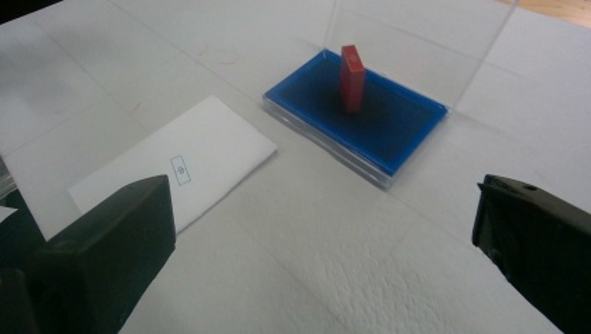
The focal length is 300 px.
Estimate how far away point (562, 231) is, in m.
0.06
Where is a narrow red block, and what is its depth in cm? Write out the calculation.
Location: (351, 66)
Endpoints: (352, 45), (352, 112)
Size in the image = 112 - 45 = 67 px
Physical size ≈ 5.2 cm
Depth = focal length * physical size / size in the image = 300 * 5.2 / 67 = 23.3 cm
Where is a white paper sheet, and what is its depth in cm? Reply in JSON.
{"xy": [208, 149], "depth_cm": 25.8}
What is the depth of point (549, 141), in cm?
24.1
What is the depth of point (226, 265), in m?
0.20
